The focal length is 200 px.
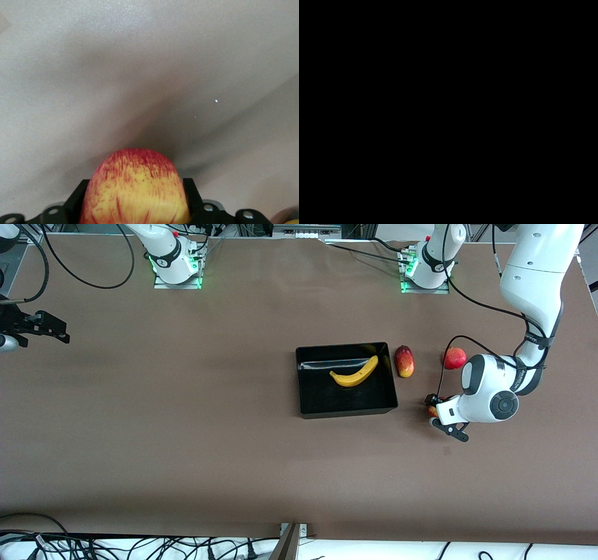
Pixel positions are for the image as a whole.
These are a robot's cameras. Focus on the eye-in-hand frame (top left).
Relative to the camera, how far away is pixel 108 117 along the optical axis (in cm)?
14.5

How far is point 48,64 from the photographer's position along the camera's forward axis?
0.419 feet

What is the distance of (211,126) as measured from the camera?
159mm

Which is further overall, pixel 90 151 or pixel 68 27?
pixel 90 151

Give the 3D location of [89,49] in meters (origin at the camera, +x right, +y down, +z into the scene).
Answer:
(-0.038, -0.040, 0.128)

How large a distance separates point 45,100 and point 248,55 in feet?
0.48

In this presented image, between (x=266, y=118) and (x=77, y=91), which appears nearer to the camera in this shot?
(x=77, y=91)

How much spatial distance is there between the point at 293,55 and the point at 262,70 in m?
0.03

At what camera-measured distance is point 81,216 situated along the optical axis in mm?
112

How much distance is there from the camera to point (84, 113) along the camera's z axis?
0.463 ft

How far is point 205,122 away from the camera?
0.16 meters

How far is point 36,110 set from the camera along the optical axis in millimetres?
136

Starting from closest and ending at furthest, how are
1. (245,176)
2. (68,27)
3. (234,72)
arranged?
(68,27), (234,72), (245,176)

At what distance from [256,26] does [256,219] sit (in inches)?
4.77

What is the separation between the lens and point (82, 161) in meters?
0.15

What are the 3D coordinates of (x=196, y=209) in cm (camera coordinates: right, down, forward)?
(2.6, 5.4, 11.1)

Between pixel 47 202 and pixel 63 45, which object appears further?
pixel 47 202

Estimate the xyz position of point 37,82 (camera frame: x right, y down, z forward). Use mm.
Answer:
(-72, -19, 130)

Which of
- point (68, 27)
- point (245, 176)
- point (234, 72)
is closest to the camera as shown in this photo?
point (68, 27)

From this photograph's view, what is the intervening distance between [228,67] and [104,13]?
0.09 meters

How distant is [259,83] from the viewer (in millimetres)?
153

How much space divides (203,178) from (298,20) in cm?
14.0

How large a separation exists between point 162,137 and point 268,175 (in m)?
0.11
